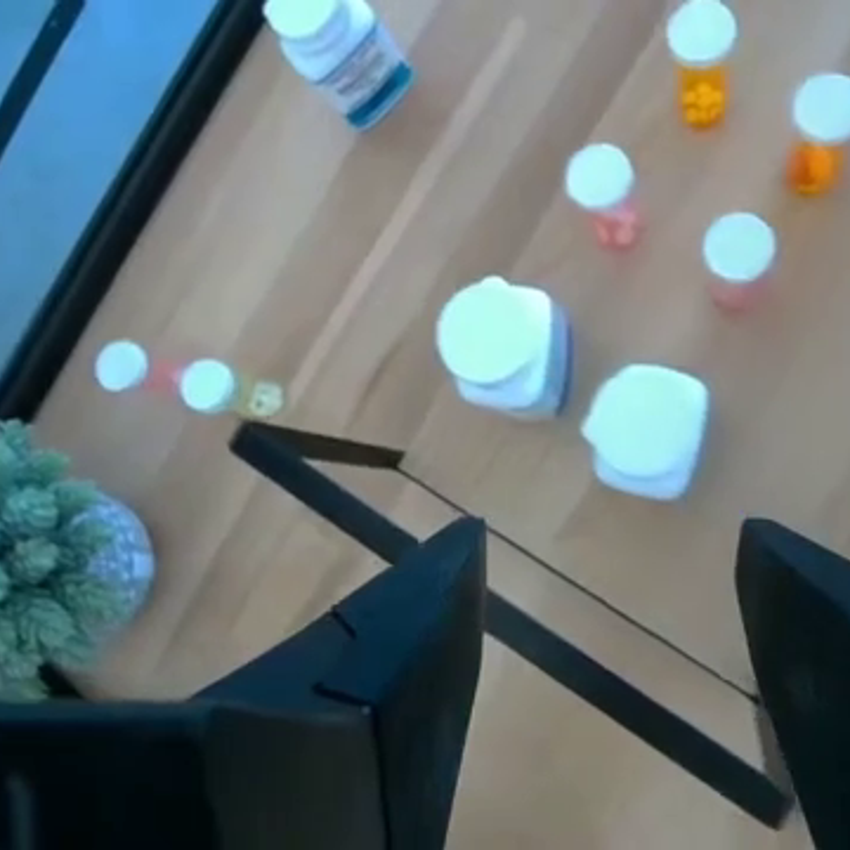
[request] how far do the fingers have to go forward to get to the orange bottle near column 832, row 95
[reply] 22.2 centimeters
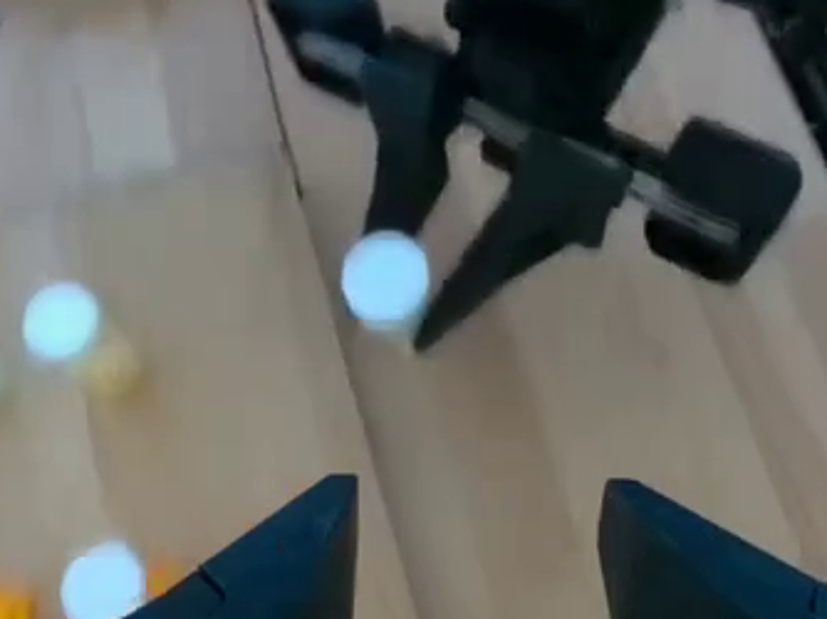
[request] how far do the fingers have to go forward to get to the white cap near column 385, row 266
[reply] 14.3 centimeters
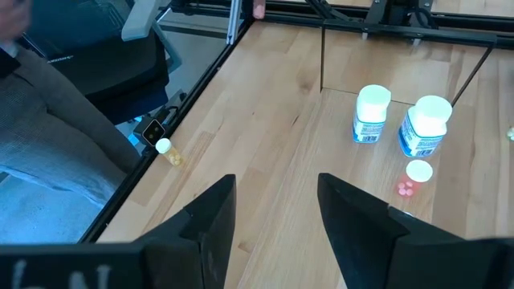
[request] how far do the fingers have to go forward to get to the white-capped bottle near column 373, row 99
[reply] 24.5 centimeters
